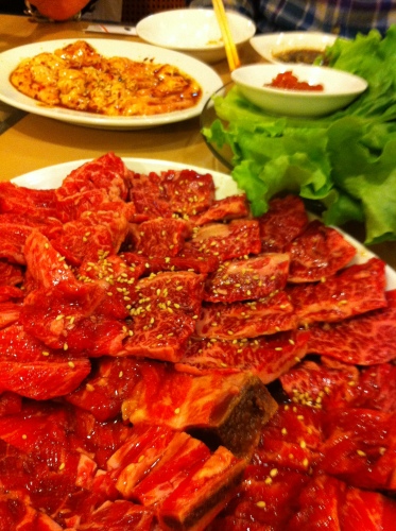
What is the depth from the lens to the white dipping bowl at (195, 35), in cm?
67.2
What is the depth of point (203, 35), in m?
0.654
